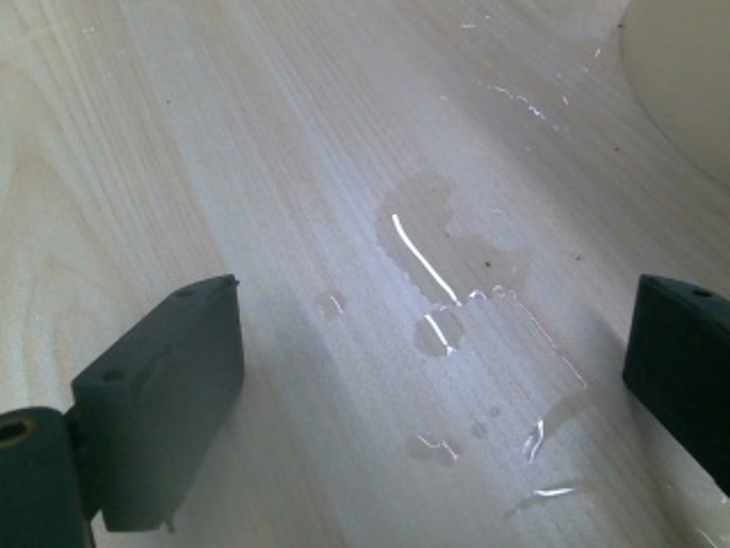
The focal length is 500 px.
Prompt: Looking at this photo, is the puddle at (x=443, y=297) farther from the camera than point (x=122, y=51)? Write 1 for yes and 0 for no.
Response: 0

